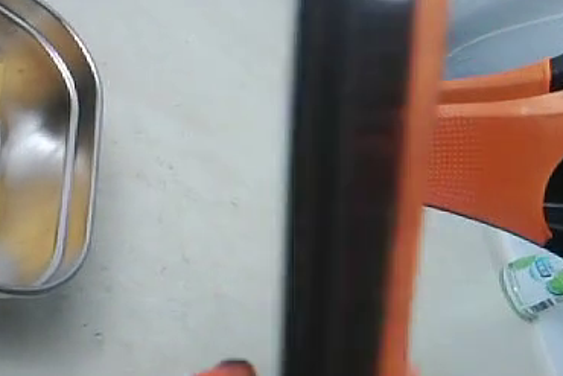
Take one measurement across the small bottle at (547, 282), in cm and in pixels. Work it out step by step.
Actual span ≈ 6.6 cm
Edge pixels: (533, 254), (558, 303)
Span in pixels = sqrt((558 - 533)^2 + (303 - 254)^2) = 55 px
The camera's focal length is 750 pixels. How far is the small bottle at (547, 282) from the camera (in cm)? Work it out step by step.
Distance from the camera = focal length * actual span / span in pixels = 750 * 6.6 / 55 = 90.0 cm
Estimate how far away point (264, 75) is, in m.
0.642
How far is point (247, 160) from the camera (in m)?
0.557
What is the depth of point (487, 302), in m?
0.857
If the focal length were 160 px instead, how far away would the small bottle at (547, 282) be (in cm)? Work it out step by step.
Distance from the camera = focal length * actual span / span in pixels = 160 * 6.6 / 55 = 19.2 cm
